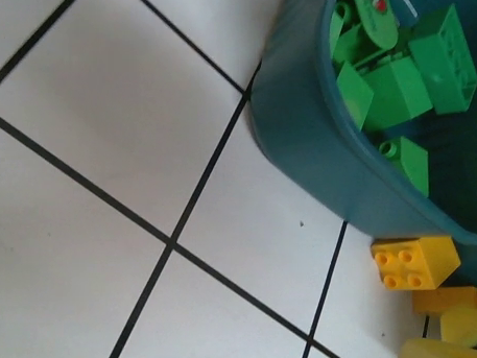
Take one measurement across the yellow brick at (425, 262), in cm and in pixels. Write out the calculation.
Actual size ≈ 5.1 cm
Edge pixels: (378, 267), (459, 260)
Size in the image = sqrt((459 - 378)^2 + (267 - 260)^2) = 81 px
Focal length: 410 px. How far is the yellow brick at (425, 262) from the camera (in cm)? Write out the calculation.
Distance = focal length * actual size / size in the image = 410 * 5.1 / 81 = 25.8 cm
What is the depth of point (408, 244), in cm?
24.7
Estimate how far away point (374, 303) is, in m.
0.260
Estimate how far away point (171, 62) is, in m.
0.211
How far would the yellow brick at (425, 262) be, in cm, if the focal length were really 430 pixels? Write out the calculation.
Distance = focal length * actual size / size in the image = 430 * 5.1 / 81 = 27.1 cm
